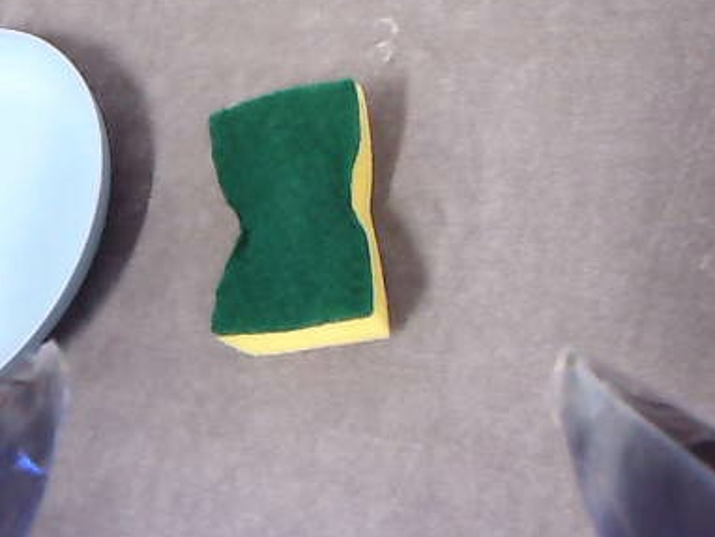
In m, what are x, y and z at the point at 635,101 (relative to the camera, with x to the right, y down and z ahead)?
(0.105, -0.063, 0.323)

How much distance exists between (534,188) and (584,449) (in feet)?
0.73

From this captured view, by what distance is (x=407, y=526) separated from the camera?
314mm

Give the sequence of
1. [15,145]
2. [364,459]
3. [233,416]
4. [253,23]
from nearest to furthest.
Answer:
[364,459] → [233,416] → [253,23] → [15,145]

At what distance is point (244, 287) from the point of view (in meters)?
0.32

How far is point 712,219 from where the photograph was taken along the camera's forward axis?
0.993 ft

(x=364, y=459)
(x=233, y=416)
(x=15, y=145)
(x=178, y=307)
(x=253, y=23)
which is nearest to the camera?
(x=364, y=459)

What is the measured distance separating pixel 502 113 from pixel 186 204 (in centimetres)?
14.9

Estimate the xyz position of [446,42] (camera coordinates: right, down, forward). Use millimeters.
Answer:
(38, -97, 359)

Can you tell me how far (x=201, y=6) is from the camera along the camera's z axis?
0.41 metres

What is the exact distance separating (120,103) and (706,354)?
28.9cm

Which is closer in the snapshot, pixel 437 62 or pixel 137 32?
pixel 437 62

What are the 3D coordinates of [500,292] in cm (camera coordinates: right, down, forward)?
(5.4, 0.9, 32.4)

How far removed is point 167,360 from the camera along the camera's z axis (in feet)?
1.21

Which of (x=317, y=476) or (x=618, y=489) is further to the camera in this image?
(x=317, y=476)

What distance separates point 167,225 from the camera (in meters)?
0.39

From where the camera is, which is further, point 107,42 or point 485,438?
point 107,42

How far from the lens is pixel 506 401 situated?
0.31m

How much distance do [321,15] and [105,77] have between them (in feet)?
0.40

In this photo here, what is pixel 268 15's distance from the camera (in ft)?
1.30

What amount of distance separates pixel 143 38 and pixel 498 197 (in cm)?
20.8

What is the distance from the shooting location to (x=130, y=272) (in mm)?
387

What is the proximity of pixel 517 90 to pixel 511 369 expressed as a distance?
4.43 inches
